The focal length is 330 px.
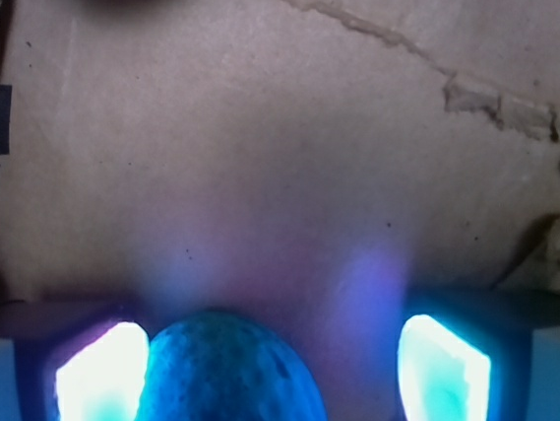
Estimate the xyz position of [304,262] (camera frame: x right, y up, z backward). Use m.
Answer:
(0.005, -0.010, -0.062)

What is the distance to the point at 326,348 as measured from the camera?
0.065 meters

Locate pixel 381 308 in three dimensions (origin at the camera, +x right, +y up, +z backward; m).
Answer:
(0.019, -0.019, -0.063)

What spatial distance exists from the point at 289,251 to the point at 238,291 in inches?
0.51

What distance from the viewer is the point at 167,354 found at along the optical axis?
0.062m

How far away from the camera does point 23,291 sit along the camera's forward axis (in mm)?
64

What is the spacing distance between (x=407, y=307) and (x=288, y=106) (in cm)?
4.3

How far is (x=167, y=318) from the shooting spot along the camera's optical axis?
0.214 ft

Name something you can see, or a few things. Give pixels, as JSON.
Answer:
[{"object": "small teal-blue rubbery ball", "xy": [228, 378]}]

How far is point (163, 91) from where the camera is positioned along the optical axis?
55 mm

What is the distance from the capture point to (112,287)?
6.4cm

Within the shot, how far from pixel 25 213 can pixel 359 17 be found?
73 millimetres

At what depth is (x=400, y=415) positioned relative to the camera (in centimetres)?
6.9

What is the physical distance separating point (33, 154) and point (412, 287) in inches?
3.02

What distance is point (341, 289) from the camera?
6.3cm
